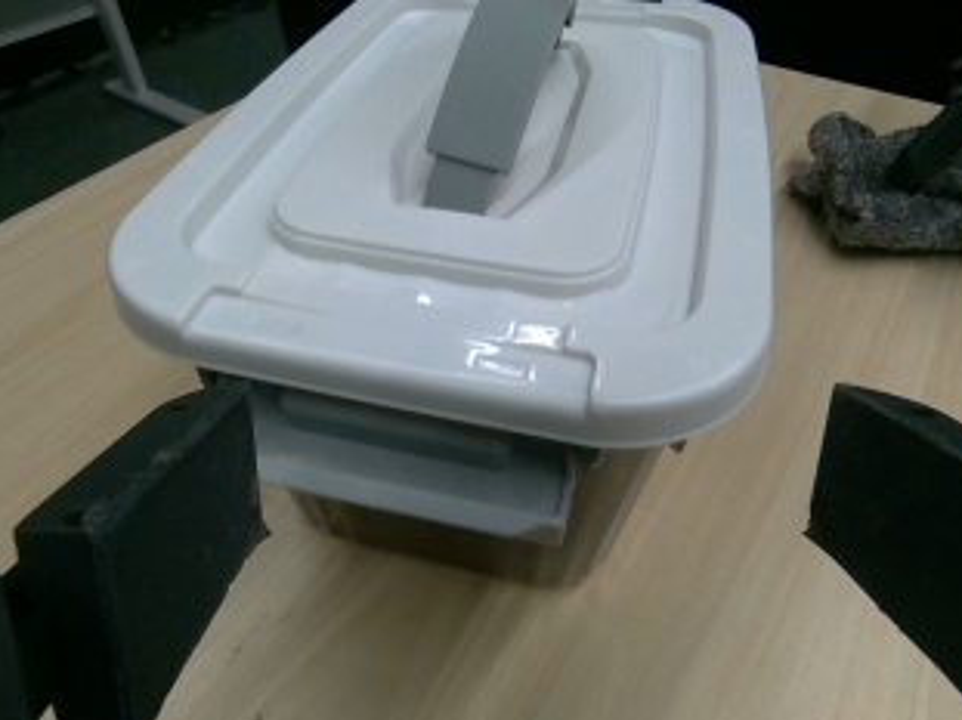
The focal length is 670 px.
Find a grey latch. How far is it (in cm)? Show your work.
Pixel: (511, 54)
Endpoints: (445, 82), (532, 116)
Size in pixels = sqrt((532 - 445)^2 + (116 - 82)^2) = 93 px
Actual size: about 2.6 cm
Depth = focal length * actual size / size in pixels = 670 * 2.6 / 93 = 18.7 cm
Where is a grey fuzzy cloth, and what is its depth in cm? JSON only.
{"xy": [960, 217], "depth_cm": 36.3}
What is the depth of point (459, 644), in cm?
23.6
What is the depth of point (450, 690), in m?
0.225
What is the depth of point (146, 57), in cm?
223.6
